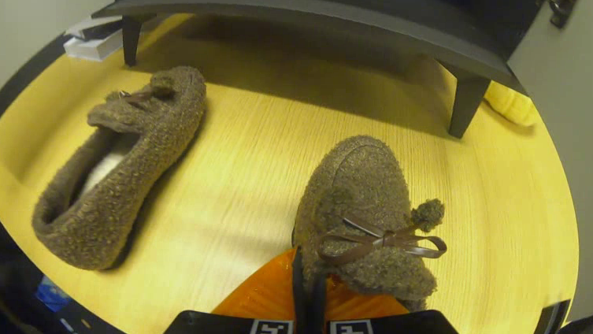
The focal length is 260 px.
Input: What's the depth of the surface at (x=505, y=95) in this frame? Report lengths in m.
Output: About 0.282 metres
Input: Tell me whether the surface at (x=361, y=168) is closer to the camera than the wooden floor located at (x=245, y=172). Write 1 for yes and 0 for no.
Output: 1
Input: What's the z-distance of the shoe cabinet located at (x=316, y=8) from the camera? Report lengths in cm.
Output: About 18.1 centimetres
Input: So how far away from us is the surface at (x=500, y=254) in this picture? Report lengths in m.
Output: About 0.193 metres
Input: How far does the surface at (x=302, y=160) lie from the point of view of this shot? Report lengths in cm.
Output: About 23.7 centimetres
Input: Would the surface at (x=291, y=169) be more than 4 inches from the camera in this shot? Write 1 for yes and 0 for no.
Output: 1
